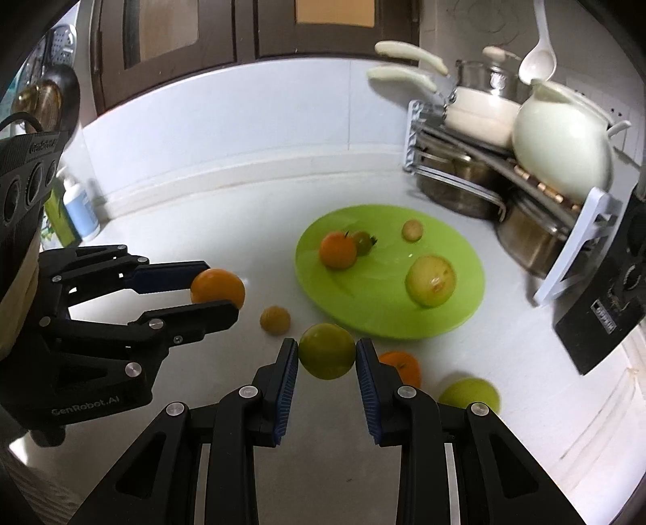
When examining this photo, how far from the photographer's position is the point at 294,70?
0.331 meters

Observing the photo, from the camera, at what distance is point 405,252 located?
29.6 centimetres

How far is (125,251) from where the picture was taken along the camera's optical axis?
0.127 metres

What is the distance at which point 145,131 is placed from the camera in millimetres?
334

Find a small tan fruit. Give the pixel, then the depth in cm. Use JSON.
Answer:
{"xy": [412, 229], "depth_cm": 29.9}

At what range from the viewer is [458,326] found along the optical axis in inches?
7.90

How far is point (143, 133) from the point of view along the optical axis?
1.102 ft

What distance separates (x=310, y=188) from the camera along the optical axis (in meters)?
0.435

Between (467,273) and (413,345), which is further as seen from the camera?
(467,273)

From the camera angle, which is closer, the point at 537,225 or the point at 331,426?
the point at 331,426

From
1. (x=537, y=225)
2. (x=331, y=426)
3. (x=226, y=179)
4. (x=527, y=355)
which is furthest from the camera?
(x=226, y=179)

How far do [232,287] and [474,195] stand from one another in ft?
1.257

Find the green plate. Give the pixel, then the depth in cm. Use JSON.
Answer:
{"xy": [388, 319], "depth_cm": 21.7}

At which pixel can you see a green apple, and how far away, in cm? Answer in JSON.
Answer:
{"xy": [470, 394], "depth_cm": 13.3}

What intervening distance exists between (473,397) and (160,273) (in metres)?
0.215

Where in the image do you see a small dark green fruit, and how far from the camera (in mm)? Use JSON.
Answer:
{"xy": [364, 240], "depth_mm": 278}

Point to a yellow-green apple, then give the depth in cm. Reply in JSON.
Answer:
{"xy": [430, 280], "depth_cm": 20.9}

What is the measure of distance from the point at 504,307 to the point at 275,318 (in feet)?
0.828

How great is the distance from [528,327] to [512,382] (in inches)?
3.20

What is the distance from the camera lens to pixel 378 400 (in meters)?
0.074

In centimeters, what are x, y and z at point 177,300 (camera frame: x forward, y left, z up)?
(24.9, 17.2, -2.6)

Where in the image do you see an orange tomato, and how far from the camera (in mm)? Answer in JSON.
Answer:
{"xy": [337, 250], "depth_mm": 253}

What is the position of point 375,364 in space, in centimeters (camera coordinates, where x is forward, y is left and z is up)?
(9.4, -1.9, -3.5)
